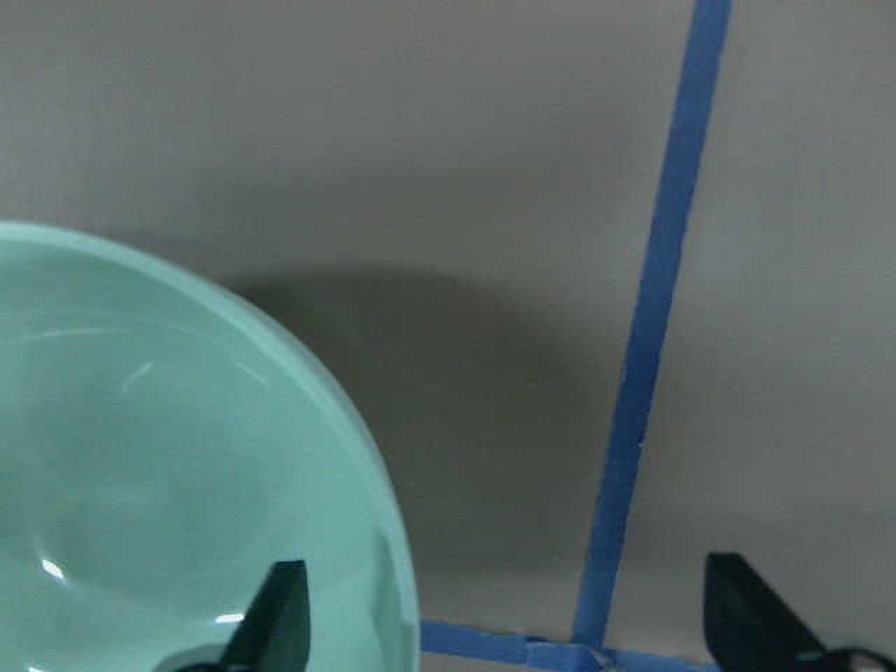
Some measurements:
> how far from the green bowl at (185, 451) are the gripper tips right now
Use cm.
9.2
